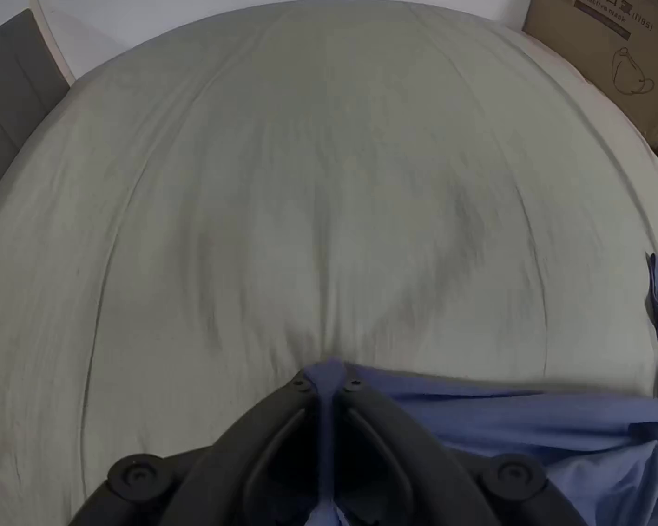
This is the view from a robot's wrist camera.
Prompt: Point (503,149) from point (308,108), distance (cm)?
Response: Straight line: 16.5 centimetres.

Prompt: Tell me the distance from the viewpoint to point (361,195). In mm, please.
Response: It's roughly 152 millimetres from the lens.

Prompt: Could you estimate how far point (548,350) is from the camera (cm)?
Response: Somewhere near 10.9 centimetres.

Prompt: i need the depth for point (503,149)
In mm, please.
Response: Around 175 millimetres.

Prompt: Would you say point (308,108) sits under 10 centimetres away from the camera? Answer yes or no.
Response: No

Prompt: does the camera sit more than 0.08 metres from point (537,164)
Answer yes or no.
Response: Yes

